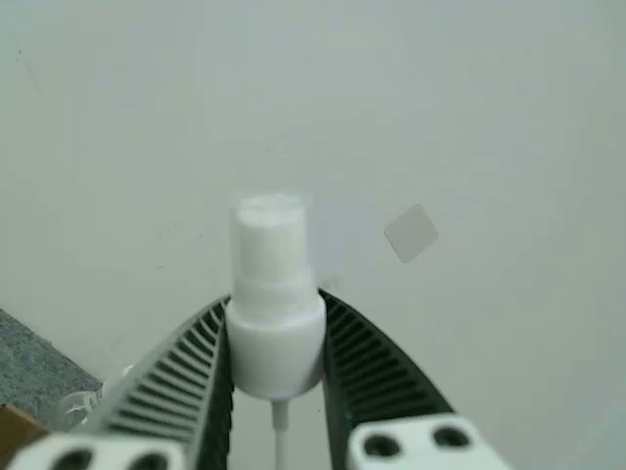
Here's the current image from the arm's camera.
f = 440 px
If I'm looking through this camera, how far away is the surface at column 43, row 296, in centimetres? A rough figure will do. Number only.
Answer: 42
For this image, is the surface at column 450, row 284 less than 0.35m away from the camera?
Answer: No
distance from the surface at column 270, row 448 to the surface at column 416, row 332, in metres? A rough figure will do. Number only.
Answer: 0.22
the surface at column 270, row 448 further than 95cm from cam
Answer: No
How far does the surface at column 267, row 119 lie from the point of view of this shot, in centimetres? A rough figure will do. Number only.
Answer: 44
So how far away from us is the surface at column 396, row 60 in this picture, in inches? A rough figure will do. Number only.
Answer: 18
